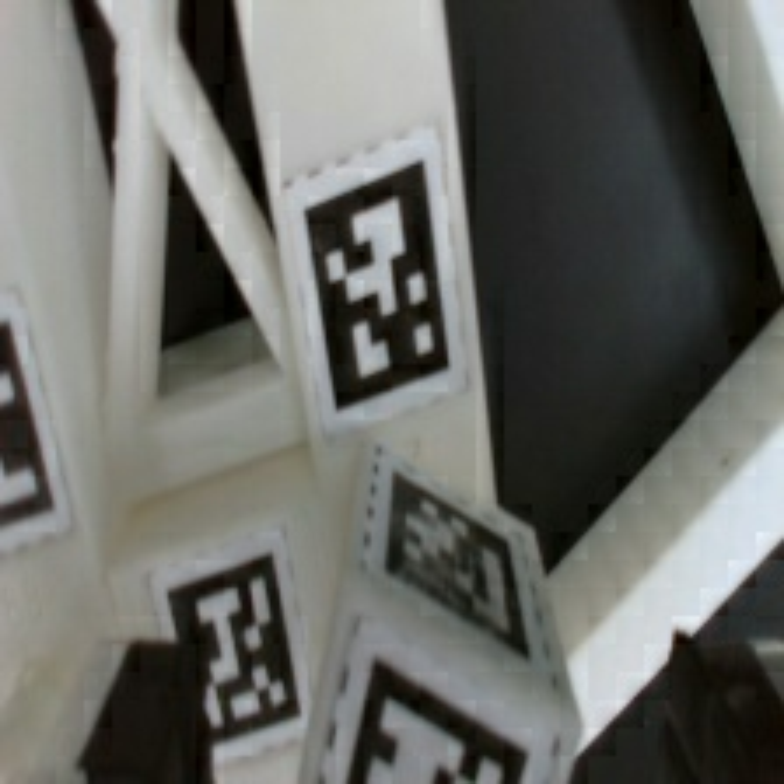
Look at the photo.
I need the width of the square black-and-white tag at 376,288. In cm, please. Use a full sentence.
The width across the square black-and-white tag at 376,288 works out to 2.5 cm.

